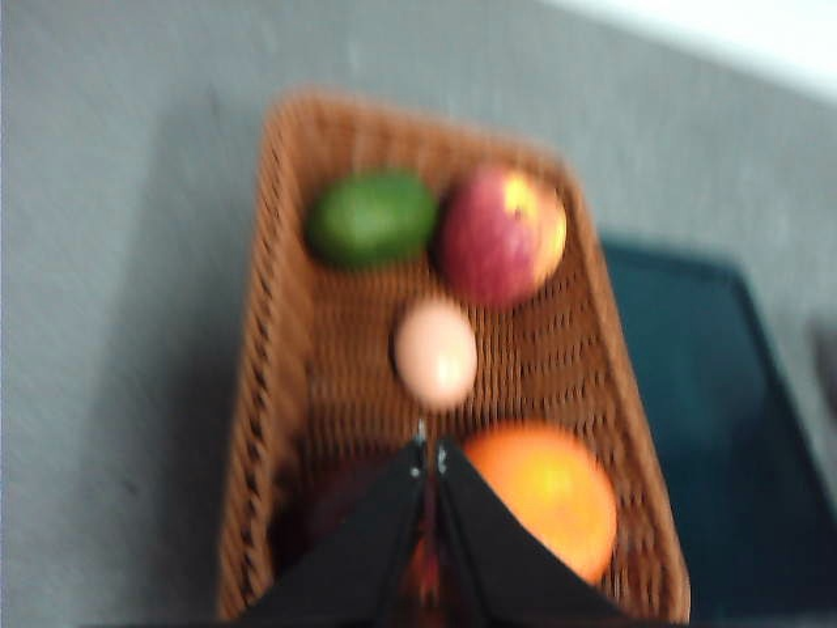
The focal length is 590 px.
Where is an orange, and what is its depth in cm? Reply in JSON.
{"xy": [539, 470], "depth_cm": 26.0}
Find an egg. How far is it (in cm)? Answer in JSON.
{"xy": [434, 336], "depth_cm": 30.4}
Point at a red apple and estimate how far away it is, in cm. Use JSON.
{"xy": [504, 228], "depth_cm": 31.5}
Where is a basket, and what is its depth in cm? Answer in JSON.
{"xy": [323, 402], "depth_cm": 30.1}
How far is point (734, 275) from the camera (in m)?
0.49
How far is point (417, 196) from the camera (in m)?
0.32
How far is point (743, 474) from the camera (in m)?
0.40
